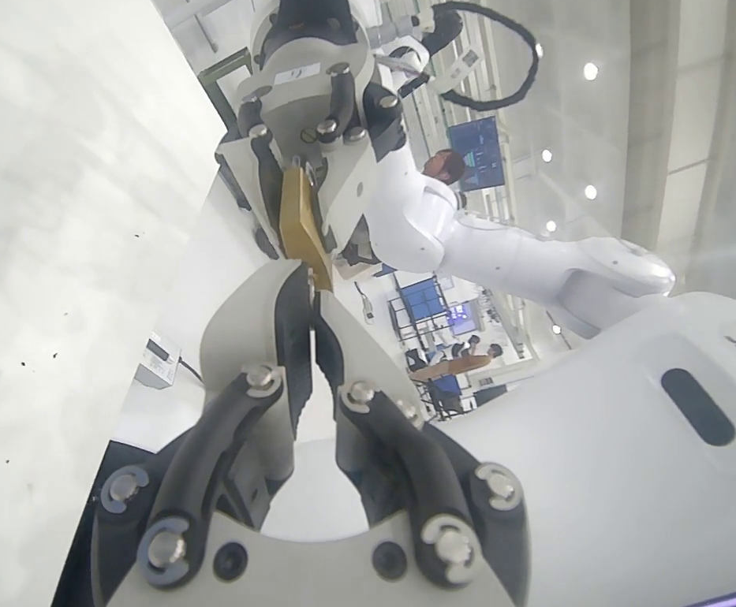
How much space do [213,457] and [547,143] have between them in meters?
6.258

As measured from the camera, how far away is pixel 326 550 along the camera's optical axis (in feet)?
0.193

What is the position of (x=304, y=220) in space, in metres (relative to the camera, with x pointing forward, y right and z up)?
(0.125, -0.021, 0.028)

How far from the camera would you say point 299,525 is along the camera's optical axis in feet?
1.201

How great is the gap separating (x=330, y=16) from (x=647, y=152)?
5.612 meters

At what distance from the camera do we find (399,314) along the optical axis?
602.3 cm

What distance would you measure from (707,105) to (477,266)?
518.3cm

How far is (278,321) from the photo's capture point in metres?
0.106

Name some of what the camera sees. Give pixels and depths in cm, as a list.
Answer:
- lock (295,221): 12.2 cm

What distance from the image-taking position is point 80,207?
270 mm

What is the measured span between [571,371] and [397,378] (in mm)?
362

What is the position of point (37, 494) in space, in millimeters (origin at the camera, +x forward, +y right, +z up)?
(181, -181, -106)

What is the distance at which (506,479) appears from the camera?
7.7cm

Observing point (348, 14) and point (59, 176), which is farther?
point (59, 176)

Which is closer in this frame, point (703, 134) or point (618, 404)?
point (618, 404)

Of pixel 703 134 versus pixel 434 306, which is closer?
pixel 703 134

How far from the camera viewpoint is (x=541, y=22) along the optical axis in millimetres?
4407

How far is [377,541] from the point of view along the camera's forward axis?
0.202 feet
